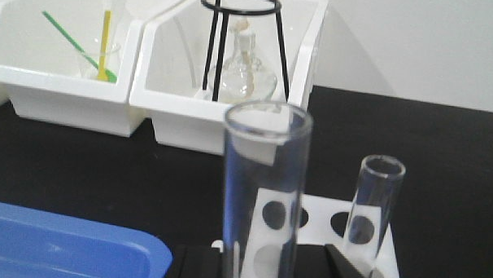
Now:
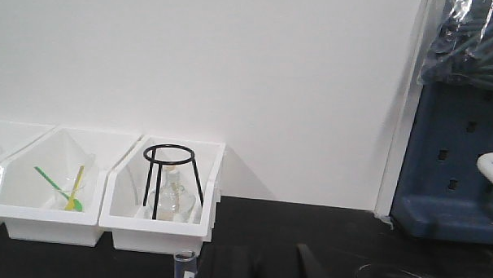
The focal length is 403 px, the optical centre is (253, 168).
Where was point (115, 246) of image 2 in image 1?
[158, 139]
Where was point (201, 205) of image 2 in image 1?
[285, 90]
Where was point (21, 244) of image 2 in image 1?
[31, 127]
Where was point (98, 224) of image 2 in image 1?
[128, 102]
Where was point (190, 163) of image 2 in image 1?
[273, 18]
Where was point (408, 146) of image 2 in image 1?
out of view
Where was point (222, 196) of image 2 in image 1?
[315, 86]
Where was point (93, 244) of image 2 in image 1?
[127, 134]
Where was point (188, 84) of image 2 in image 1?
out of view
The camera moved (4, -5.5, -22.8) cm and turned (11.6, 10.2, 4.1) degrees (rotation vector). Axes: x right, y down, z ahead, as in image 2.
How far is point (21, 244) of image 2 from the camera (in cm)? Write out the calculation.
Match in image 1: (31, 127)
Lens distortion: small
With the camera's turn undone = (31, 127) rotated by (-11.6, -10.2, -4.1) degrees = (-75, 230)
Shift in x = -75 - 21 = -96 px
Pixels from centre = -75 - 253 = -328 px
Depth = (focal length * move right - pixels from centre * move ahead) / shift = (403 * 4 - (-328) * (-22.8)) / (-96) = (1612 - 7478.4) / (-96) = -5866.4 / (-96) = 61.1 cm
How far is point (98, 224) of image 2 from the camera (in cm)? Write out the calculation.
Match in image 1: (128, 102)
Lens distortion: small
With the camera's turn undone = (128, 102) rotated by (-11.6, -10.2, -4.1) degrees = (44, 195)
Shift in x = 44 - 98 = -54 px
Pixels from centre = 44 - 253 = -209 px
Depth = (focal length * move right - pixels from centre * move ahead) / shift = (403 * 4 - (-209) * (-22.8)) / (-54) = (1612 - 4765.2) / (-54) = -3153.2 / (-54) = 58.4 cm
